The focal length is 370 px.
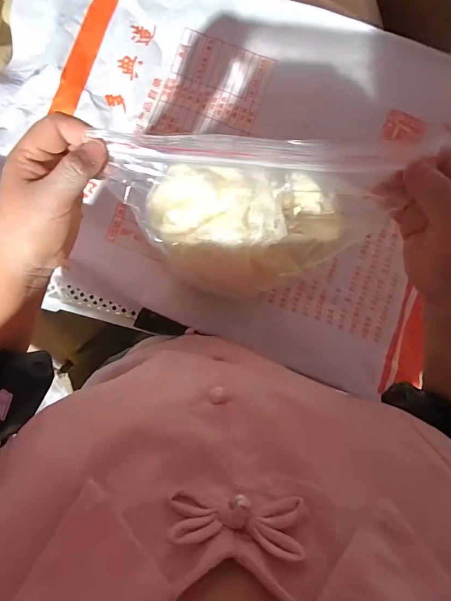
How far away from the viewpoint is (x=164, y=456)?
8.00 inches

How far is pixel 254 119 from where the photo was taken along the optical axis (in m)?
0.493

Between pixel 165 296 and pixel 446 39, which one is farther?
pixel 446 39

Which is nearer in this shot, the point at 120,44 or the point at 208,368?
the point at 208,368

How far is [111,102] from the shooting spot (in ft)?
1.524

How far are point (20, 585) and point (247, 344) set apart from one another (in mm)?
373

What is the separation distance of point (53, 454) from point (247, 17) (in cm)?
55.2

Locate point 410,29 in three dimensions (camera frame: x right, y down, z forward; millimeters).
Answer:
(406, -606, 830)

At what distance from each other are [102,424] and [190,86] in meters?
0.450

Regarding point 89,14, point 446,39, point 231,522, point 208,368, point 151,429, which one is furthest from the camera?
point 446,39

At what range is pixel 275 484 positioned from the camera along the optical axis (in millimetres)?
200

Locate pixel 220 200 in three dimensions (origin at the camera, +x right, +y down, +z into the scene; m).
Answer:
(-0.006, -0.079, 0.285)

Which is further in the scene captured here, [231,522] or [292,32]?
[292,32]

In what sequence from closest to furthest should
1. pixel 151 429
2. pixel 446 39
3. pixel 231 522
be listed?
pixel 231 522 < pixel 151 429 < pixel 446 39

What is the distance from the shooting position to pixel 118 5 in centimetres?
45.7

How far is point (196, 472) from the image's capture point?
0.201 metres

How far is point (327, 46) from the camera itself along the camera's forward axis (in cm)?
47.6

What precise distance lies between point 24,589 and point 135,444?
0.073m

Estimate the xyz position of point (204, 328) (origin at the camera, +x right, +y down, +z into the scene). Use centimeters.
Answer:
(-3.0, 3.5, 48.9)

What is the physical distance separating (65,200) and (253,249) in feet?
0.472

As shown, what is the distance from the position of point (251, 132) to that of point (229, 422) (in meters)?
0.408

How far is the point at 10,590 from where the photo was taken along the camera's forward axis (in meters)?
0.147

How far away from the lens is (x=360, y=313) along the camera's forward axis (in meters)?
0.511
